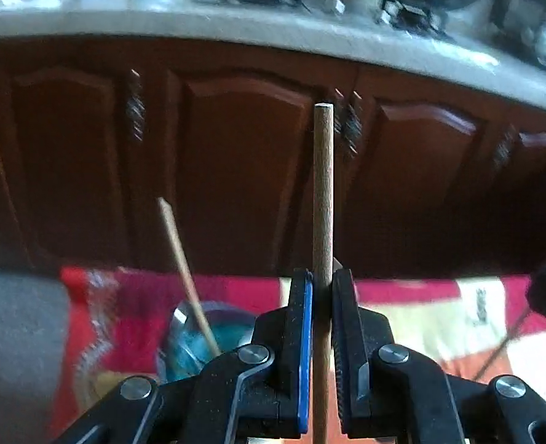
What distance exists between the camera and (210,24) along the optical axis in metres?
0.587

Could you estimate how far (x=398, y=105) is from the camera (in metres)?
0.723

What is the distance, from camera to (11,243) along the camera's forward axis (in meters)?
0.915

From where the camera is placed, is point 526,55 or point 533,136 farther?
point 526,55

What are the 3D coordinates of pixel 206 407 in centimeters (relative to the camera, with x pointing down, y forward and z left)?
(3.7, 6.9, 1.4)

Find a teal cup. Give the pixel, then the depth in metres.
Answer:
(195, 345), 0.320 metres

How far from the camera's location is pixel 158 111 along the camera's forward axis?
2.320 feet

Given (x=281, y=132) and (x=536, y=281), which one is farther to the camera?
(x=281, y=132)

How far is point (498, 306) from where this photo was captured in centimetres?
48.7

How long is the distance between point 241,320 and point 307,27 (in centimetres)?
50.8

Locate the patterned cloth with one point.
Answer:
(446, 331)

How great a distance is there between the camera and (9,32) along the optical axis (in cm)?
54.5

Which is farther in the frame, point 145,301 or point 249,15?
point 249,15

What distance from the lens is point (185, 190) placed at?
83.7 cm

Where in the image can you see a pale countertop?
(176,19)

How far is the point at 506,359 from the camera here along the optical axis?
45.4 cm

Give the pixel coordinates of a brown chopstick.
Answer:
[321, 182]

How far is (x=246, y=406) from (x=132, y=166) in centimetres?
78.9

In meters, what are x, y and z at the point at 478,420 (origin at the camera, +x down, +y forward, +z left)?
(0.043, 0.063, -0.041)

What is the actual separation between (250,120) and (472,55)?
0.526 m

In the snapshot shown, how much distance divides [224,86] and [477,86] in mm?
523
